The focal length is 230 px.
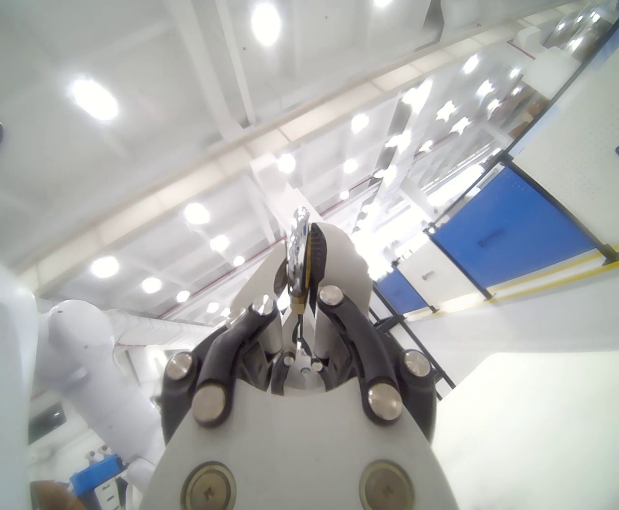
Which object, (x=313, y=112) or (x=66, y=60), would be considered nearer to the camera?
(x=66, y=60)

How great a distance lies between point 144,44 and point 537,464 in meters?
3.510

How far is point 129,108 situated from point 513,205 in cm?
403.6

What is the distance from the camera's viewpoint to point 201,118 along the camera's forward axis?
303.0 centimetres

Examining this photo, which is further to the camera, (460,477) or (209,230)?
(209,230)

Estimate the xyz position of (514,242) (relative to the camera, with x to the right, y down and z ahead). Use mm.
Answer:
(2007, 0, 2136)

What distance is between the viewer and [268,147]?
329.6 centimetres

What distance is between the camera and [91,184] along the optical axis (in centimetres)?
286.8

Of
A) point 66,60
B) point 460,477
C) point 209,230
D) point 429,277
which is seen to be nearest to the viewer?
point 460,477

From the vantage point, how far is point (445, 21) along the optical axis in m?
3.578

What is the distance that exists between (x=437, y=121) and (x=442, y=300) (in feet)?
13.257

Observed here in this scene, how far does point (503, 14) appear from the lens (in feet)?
12.769

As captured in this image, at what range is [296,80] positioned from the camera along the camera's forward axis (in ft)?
10.967

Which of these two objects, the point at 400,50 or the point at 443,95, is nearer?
the point at 400,50

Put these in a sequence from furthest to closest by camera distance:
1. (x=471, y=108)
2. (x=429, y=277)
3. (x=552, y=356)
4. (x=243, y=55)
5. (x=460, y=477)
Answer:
(x=471, y=108) > (x=429, y=277) > (x=243, y=55) > (x=552, y=356) > (x=460, y=477)

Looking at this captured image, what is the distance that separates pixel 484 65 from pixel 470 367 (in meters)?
5.619

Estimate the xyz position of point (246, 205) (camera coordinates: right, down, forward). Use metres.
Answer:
(-1.109, -0.709, 4.391)

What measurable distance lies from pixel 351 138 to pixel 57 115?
4.212 meters

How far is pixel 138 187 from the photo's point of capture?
10.636 feet

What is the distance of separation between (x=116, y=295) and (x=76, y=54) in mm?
3903

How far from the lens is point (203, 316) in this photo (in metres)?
6.414

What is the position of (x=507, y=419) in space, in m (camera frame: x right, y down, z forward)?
(0.342, 0.301, 0.357)

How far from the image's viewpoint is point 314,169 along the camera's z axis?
4647 millimetres
